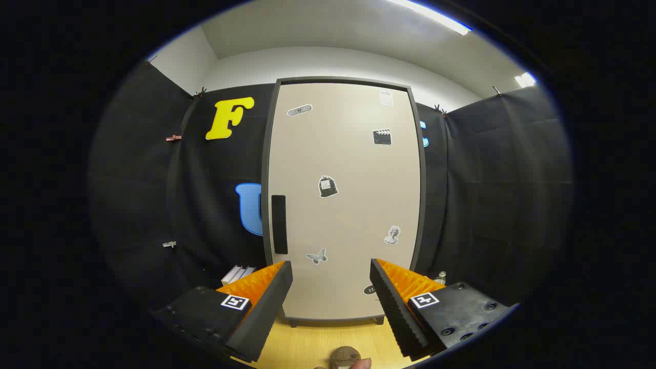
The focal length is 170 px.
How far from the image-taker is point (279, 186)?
372 mm

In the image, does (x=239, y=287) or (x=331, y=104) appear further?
(x=331, y=104)

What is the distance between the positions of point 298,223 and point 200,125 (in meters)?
1.01

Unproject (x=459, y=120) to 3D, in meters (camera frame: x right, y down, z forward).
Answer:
(0.953, -0.608, 0.871)

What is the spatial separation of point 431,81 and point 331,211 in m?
1.70

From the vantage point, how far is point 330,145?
0.37 metres

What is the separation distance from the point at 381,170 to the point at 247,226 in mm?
752

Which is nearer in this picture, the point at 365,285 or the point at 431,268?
the point at 365,285

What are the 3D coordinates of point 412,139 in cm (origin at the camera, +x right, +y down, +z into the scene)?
(20.6, -15.2, 37.4)

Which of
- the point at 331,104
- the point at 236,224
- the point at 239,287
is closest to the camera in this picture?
the point at 239,287

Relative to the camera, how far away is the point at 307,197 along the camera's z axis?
14.70 inches

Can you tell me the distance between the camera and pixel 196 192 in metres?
0.72

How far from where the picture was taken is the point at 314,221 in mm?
374

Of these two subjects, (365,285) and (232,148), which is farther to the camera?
(232,148)

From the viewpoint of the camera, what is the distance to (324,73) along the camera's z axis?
2.930ft

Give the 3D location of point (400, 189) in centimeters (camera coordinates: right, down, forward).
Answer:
(16.2, -0.3, 37.4)

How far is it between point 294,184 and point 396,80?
130.9cm

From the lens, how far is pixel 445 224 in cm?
100.0

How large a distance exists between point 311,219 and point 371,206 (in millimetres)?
141

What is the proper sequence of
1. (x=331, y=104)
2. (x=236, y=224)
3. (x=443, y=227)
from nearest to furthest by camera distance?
(x=331, y=104), (x=236, y=224), (x=443, y=227)

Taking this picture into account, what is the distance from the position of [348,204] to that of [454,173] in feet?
3.43

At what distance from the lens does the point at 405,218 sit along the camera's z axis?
0.37m

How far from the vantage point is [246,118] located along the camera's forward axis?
81.2 centimetres
